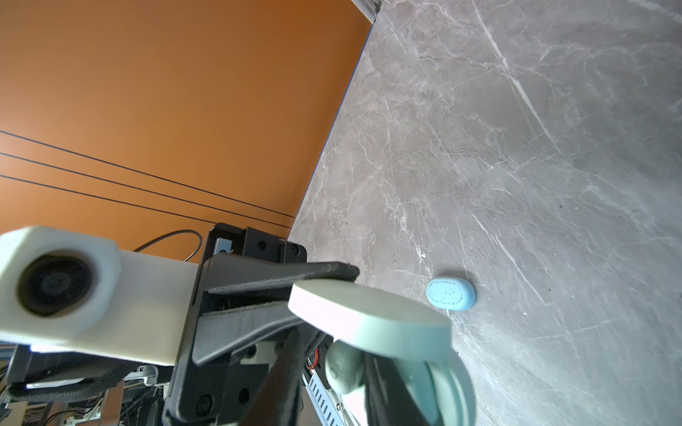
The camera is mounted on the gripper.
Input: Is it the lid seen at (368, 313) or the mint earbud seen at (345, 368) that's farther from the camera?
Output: the mint earbud
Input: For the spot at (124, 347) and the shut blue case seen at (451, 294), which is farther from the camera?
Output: the shut blue case seen at (451, 294)
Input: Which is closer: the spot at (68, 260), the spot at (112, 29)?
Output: the spot at (68, 260)
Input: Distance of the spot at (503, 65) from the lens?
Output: about 0.358 m
